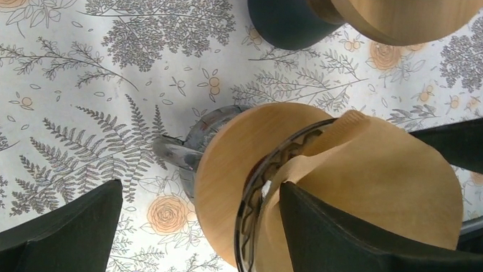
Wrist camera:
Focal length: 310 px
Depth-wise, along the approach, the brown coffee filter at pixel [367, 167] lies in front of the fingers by 1.3 cm.
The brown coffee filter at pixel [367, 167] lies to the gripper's right.
